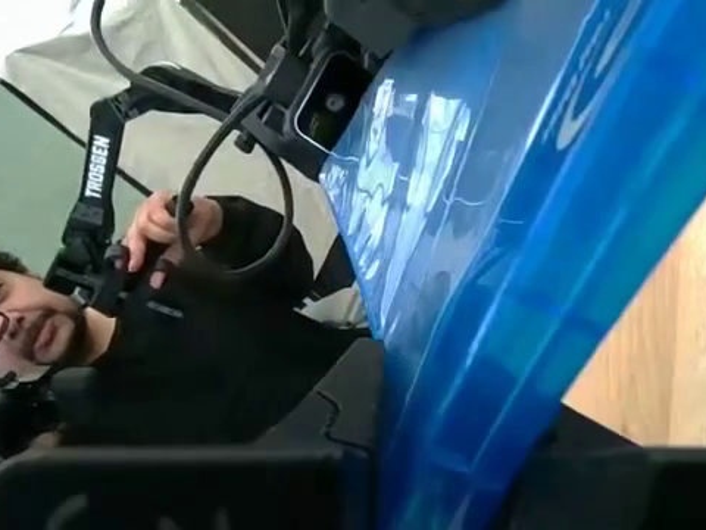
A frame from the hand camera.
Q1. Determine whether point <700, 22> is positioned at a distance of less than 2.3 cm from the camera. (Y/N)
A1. N

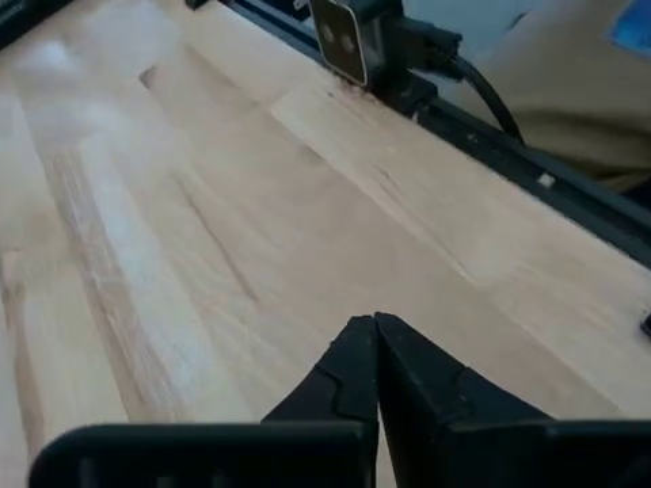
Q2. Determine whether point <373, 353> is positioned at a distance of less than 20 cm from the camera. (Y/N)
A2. Y

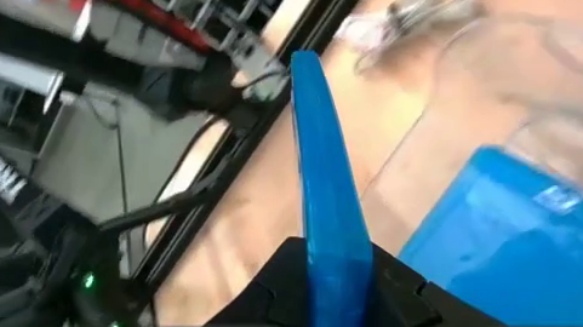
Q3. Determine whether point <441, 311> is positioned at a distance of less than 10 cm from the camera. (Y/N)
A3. Y

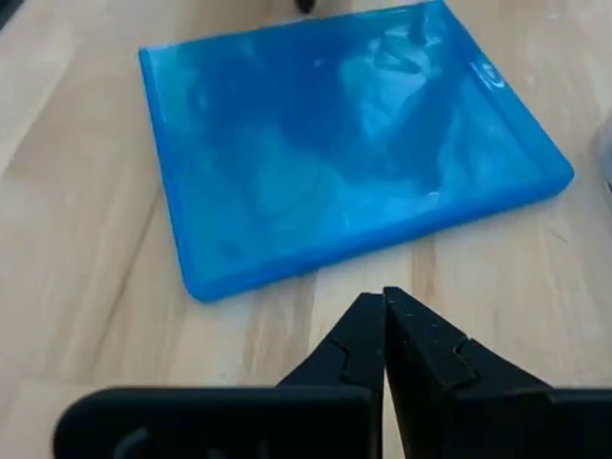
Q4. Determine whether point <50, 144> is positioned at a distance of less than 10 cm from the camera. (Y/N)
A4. N

